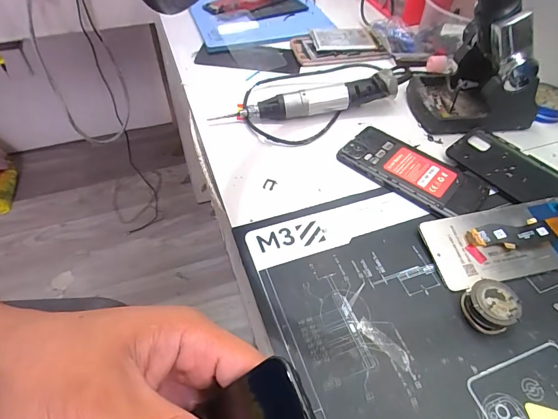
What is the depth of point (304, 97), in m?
0.439
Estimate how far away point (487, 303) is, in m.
0.291
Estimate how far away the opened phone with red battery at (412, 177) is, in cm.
40.9
